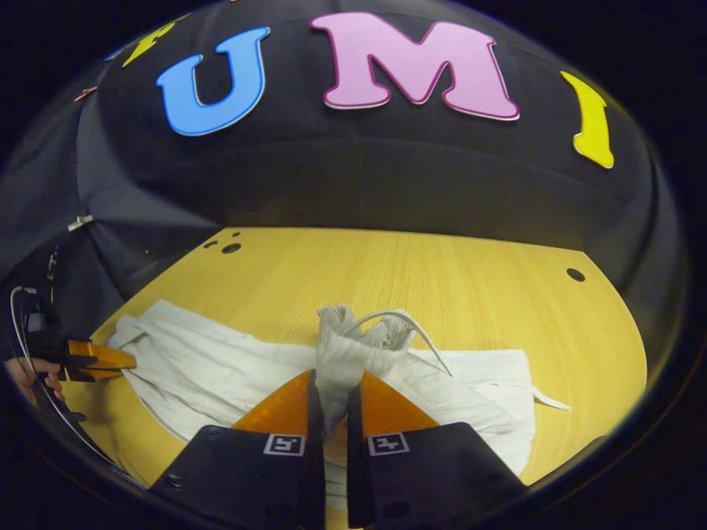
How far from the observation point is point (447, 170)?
16.99 inches

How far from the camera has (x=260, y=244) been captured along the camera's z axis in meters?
0.503

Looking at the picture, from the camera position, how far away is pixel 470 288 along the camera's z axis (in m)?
0.348

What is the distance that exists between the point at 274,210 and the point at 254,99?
314 millimetres

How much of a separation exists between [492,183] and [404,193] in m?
0.207

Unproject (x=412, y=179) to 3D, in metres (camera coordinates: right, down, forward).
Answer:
(0.129, -0.206, 0.460)

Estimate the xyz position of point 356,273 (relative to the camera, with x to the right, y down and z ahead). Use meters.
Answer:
(0.005, 0.016, 0.398)

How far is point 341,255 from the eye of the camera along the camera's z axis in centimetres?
45.1

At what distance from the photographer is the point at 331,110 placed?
36.8cm

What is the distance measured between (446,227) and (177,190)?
0.744 metres

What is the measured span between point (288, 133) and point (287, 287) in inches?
14.23

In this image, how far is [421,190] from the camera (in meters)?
0.475

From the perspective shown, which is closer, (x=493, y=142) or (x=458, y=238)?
(x=493, y=142)

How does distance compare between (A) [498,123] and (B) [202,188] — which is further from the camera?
(B) [202,188]

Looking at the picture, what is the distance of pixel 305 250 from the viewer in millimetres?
471

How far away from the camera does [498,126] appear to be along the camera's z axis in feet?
1.088
